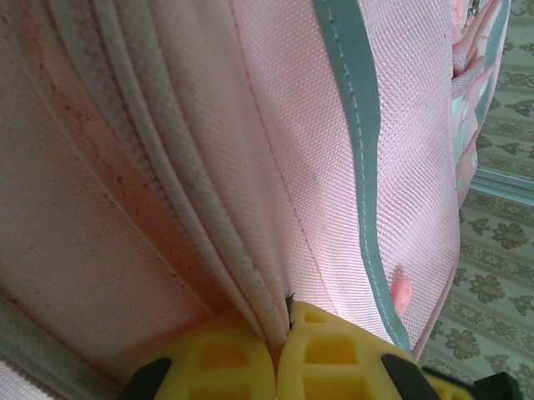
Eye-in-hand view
How much should the end effector move right or left, up or down, and forward or back to get to the pale zipper track near (188, 192) (inches)? Reply in plain English. Move 1 inch to the left, 2 inches up and 1 inch back.
